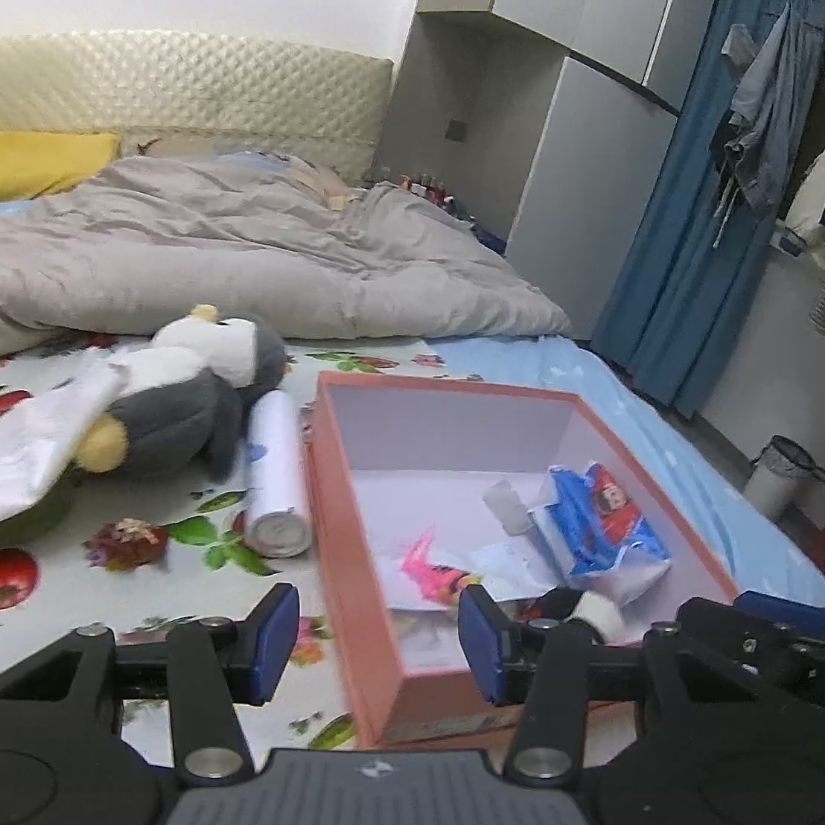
Could you figure out which of the bin located at (784, 477) and the blue snack packet located at (598, 522) is farther away?
1. the blue snack packet
2. the bin
=> 2.
In this image, which is closer: the small pink toy located at (430, 570) or the blue curtain located at (687, 224)?
1. the small pink toy
2. the blue curtain
=> 1.
Between the yellow pillow located at (17, 161) and the white tissue located at (32, 440), which is further from where the shot was taken?
1. the white tissue
2. the yellow pillow
=> 2.
Quick one: depth of the white roll located at (274, 477)?
1. 33.3 inches
2. 19.4 inches
=> 2.
distance from camera to the grey duvet located at (203, 254)?
1. 29.4 inches
2. 15.5 inches
=> 1.
How much distance separates the camera from the pink open box located at (352, 514)?
1. 32.5 inches
2. 15.4 inches
=> 2.
What gripper opening do I need for the white roll located at (274, 477)?
1. 0.2 inches
2. 2.1 inches
3. 1.0 inches
4. 0.5 inches
=> 2.
